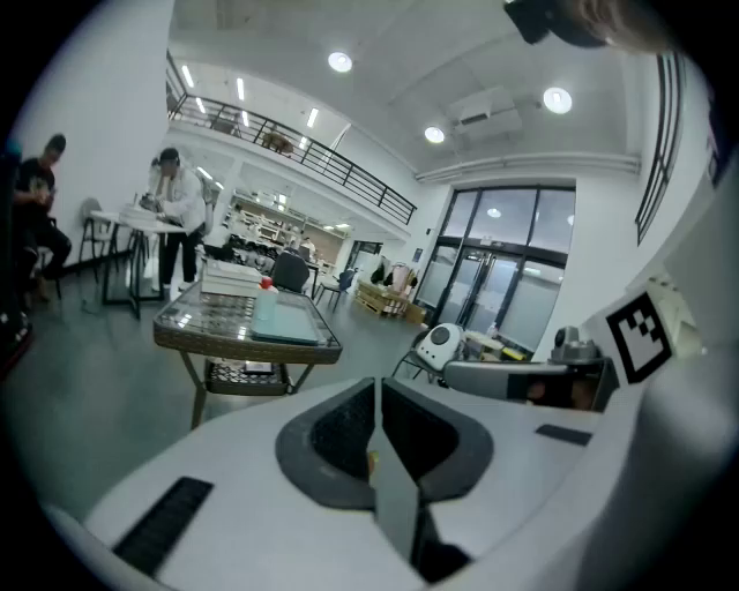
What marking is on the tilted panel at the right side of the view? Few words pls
a black and white square fiducial marker
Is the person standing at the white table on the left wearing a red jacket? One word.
No
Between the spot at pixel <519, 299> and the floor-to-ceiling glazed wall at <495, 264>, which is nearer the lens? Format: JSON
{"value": "spot at pixel <519, 299>"}
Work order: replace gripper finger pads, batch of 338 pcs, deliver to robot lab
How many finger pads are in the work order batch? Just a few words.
338 pcs
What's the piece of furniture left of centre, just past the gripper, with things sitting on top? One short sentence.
It's a brown woven table with a glass top and a lower shelf.
